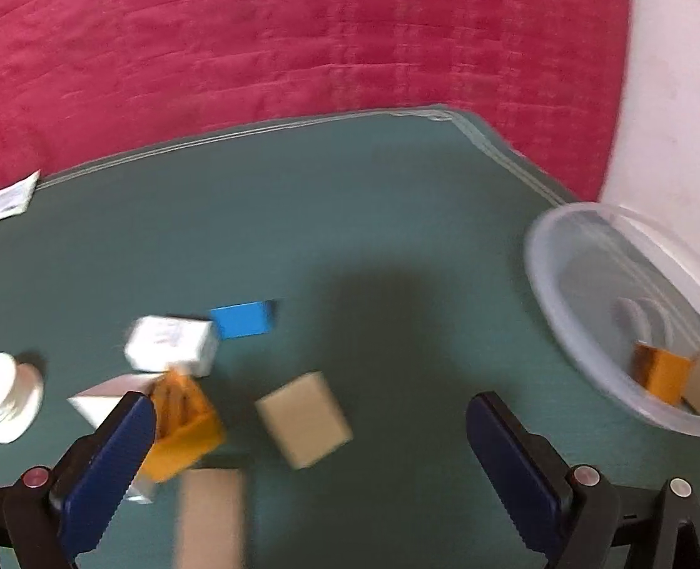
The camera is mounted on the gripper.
Question: Is the blue block located at (243, 320) nearer to the camera than the surface at (542, 448), or the other way round?
Answer: the surface at (542, 448)

Question: Estimate, in the real 3D scene, the distance from the green table located at (373, 231) to the white box located at (170, 343).
Answer: 0.180 meters

Question: Depth of the orange box located at (185, 425) from the viewer?
Answer: 0.150 meters

Question: How much further from the lens than the tan block located at (304, 418) is the surface at (481, 53)?
Answer: 0.353 meters

Question: Is the camera closer to the white box located at (170, 343) than to the green table located at (373, 231)?
Answer: yes

